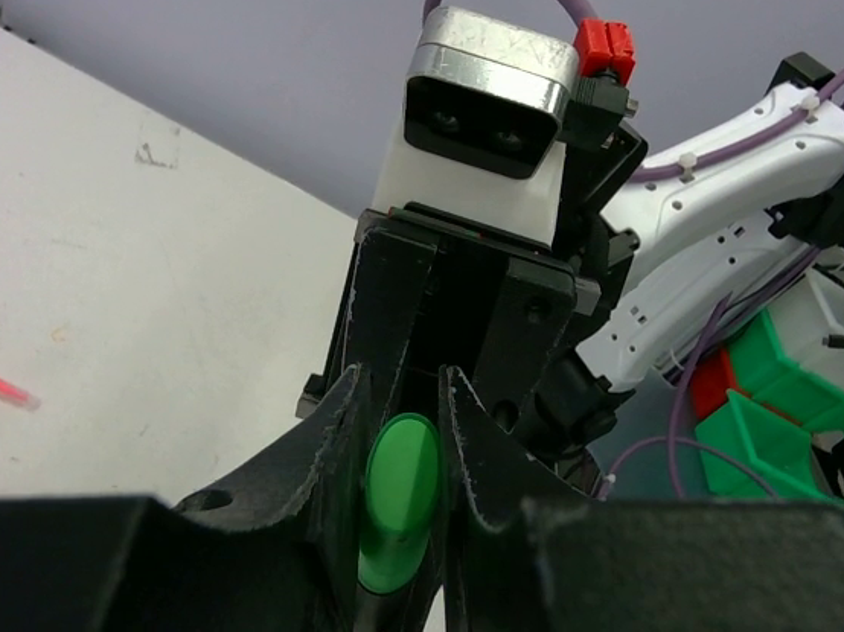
Not the length, the width: how wide is the bright green cap at [404, 457]?
Answer:
around 1.3 cm
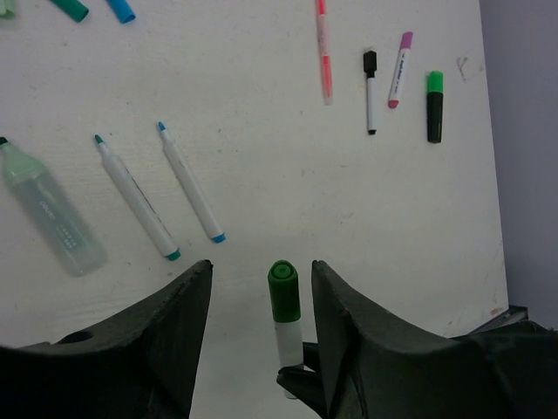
Not the length, the width: how wide is the dark green cap at [282, 277]?
Answer:
around 1.2 cm
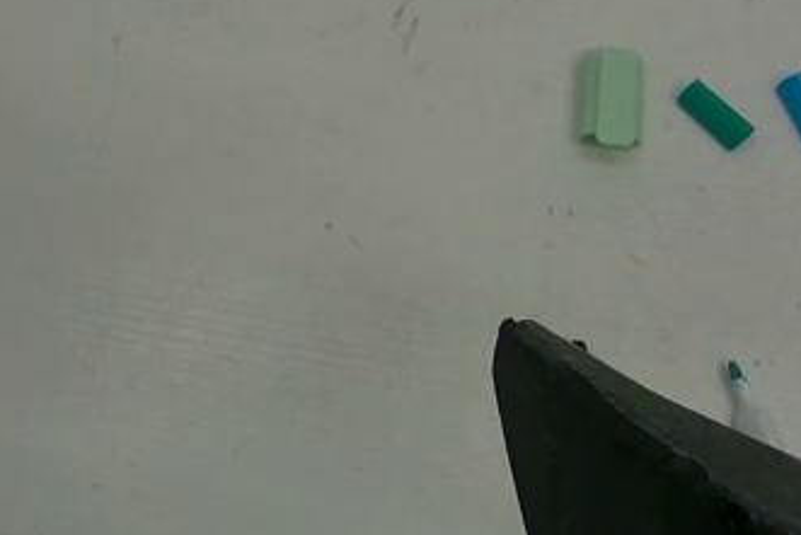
Not the length, the width: how wide is the pale green highlighter at [608, 122]?
Answer:
around 2.5 cm
